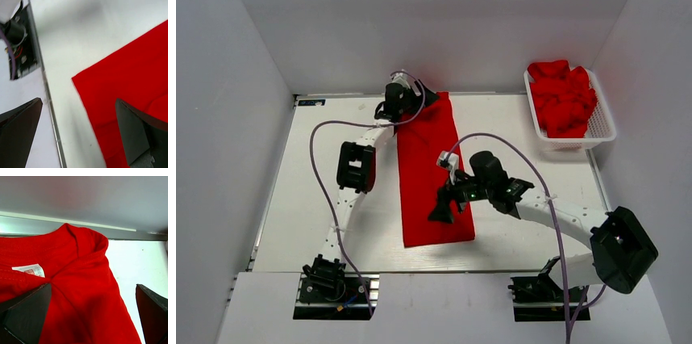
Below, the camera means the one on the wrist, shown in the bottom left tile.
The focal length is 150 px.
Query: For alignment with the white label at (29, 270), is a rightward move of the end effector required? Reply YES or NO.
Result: NO.
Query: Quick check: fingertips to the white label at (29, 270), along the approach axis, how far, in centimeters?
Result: 1.6 cm.
